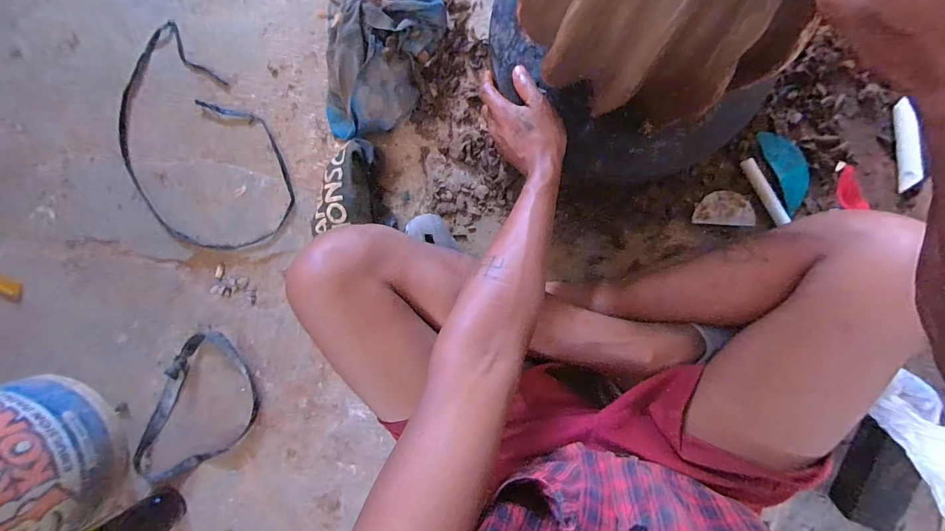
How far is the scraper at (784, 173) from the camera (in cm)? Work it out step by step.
Edge pixels: (759, 132), (795, 213)
Real size ~ 12.3 cm
Apparent size = sqrt((795 - 759)**2 + (213 - 132)**2) = 89 px
Focal length ~ 400 px
Depth = focal length * real size / apparent size = 400 * 12.3 / 89 = 55.3 cm
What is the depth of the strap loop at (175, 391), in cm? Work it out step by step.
Edge pixels: (213, 330), (154, 485)
Real size ~ 27.8 cm
Apparent size = sqrt((213 - 154)**2 + (485 - 330)**2) = 166 px
Depth = focal length * real size / apparent size = 400 * 27.8 / 166 = 67.0 cm
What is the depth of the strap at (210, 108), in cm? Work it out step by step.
Edge pixels: (131, 71), (278, 233)
Real size ~ 34.9 cm
Apparent size = sqrt((278 - 131)**2 + (233 - 71)**2) = 219 px
Depth = focal length * real size / apparent size = 400 * 34.9 / 219 = 63.7 cm
